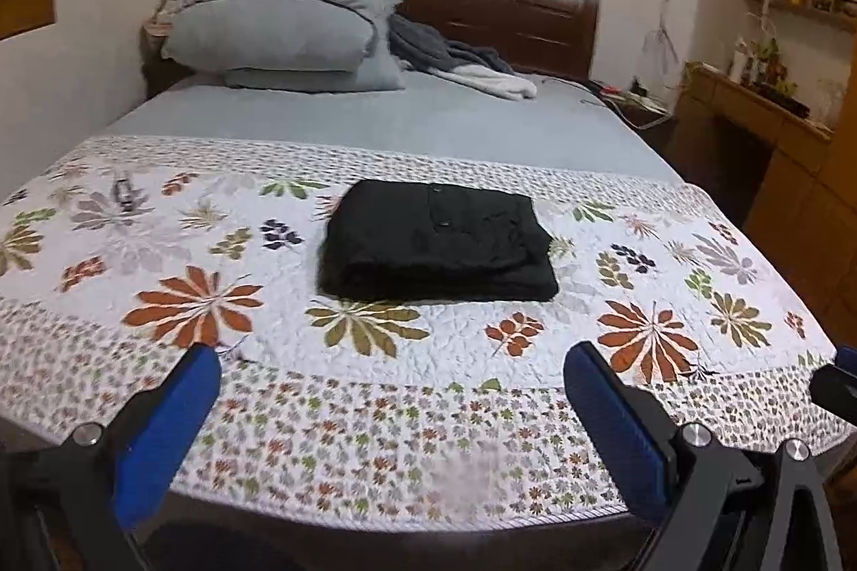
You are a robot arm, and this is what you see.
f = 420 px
the flowered quilt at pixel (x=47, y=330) depth (cm): 38.3
the black pants depth (cm): 55.9
the bed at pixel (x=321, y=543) depth (cm): 31.5
the black pants max extent (cm): 34.3
